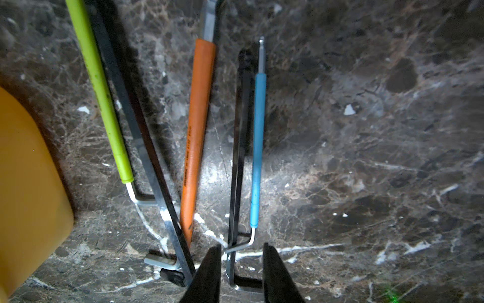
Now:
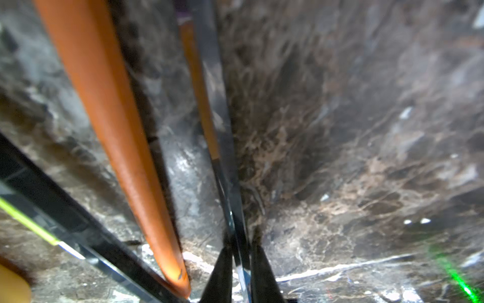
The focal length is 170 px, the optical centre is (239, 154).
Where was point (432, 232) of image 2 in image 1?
[350, 226]
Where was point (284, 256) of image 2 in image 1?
[259, 229]
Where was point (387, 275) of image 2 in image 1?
[328, 264]
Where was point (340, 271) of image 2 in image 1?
[296, 253]
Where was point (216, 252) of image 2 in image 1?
[216, 217]
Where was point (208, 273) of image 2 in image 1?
[205, 237]
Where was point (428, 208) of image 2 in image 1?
[344, 205]
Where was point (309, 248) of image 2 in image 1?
[276, 224]
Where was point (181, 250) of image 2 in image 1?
[194, 210]
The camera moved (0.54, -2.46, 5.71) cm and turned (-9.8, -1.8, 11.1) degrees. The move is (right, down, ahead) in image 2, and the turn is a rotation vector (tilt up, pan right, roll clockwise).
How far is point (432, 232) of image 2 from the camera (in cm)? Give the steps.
Match in image 1: (350, 226)
Lens distortion: small, but non-square pixels can throw off triangulation
Estimated depth ≈ 8.5 cm
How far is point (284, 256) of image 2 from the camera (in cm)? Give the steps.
Match in image 1: (259, 229)
Lens distortion: small, but non-square pixels can throw off triangulation
Estimated depth ≈ 9.9 cm
